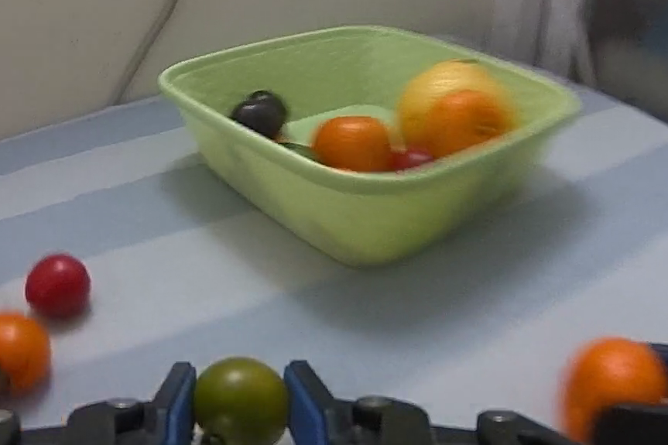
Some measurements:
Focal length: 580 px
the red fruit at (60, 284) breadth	2.5 centimetres
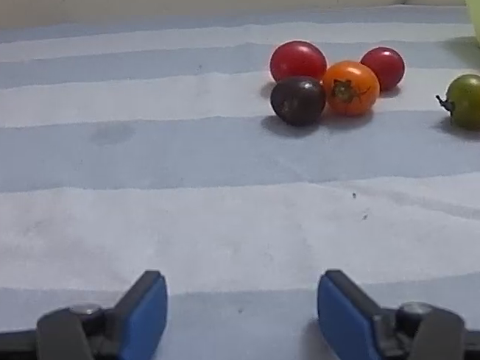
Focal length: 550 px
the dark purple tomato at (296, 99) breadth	2.6 centimetres
